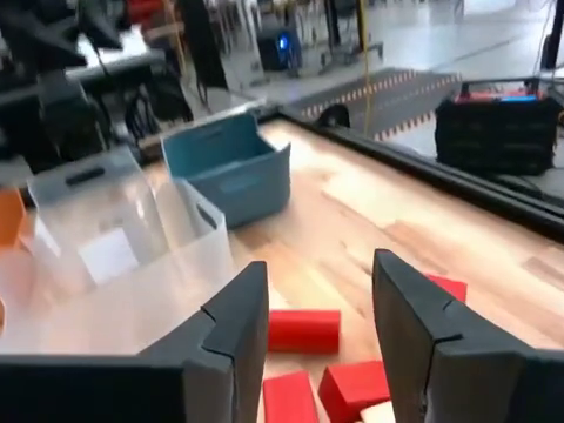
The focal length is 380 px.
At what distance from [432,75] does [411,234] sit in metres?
3.77

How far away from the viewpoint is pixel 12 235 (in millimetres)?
521

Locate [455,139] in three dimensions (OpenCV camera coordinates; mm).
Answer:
(899, -376, 2026)

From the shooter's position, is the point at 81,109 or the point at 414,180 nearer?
the point at 414,180

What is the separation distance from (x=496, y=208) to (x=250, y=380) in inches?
15.01

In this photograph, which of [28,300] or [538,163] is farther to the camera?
[538,163]

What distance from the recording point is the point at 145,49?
3.674ft

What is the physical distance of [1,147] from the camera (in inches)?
36.06

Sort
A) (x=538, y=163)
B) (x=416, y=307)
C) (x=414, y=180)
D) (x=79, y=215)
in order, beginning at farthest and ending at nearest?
(x=538, y=163)
(x=79, y=215)
(x=414, y=180)
(x=416, y=307)

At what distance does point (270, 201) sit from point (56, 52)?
276mm

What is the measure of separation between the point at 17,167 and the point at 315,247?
34.89 inches

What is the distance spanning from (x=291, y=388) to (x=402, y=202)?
0.27 meters

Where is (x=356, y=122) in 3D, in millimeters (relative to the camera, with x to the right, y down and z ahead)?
(569, -682, 2972)

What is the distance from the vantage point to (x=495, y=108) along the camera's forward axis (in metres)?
1.86

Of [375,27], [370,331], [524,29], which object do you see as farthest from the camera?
[375,27]

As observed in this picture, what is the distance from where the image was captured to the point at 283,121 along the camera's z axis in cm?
77.1

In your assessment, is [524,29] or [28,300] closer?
[28,300]

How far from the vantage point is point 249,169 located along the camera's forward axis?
42.4cm

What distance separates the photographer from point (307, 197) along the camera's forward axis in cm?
48.2

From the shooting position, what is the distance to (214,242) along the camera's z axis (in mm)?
308

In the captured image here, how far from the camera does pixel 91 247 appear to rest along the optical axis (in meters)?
0.39

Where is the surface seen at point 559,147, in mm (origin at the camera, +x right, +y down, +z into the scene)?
(1493, -345, 2109)

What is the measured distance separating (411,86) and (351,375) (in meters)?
3.69
